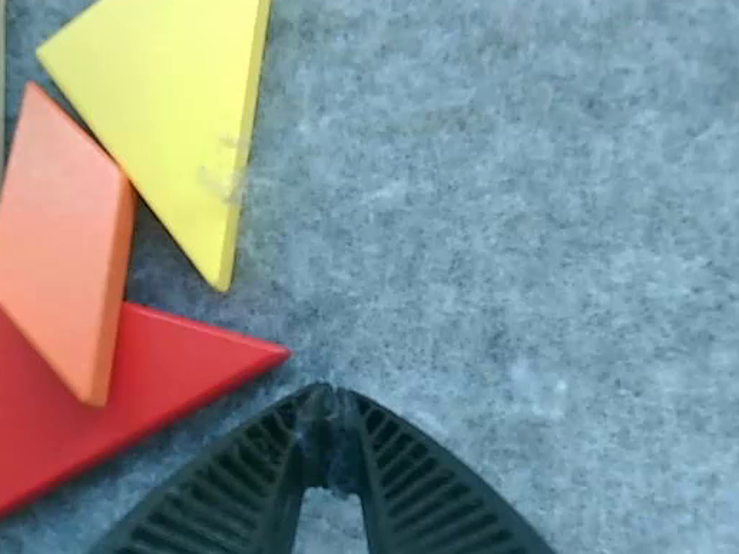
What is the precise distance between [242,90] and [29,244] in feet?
0.20

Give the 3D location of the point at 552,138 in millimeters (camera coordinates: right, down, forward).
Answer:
(43, -32, 153)

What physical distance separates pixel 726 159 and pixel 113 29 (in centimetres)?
14.6

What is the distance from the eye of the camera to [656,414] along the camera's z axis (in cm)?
14.3

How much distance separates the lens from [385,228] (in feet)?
0.50

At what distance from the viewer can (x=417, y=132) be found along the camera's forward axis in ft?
0.51

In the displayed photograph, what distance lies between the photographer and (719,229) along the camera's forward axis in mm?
148

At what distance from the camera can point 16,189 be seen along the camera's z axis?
0.15 m

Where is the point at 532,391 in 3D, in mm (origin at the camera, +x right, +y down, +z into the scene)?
(36, 25, 145)

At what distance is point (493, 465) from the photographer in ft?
0.47

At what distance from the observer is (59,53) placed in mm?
155

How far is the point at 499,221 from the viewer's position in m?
0.15

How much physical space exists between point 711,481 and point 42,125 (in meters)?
0.17

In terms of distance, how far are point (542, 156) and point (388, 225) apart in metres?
0.04

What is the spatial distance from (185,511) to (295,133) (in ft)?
0.31

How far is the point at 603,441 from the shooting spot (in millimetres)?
143

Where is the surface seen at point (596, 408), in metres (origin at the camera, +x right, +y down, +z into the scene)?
(0.049, 0.029, 0.144)

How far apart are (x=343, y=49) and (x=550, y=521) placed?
0.388 ft
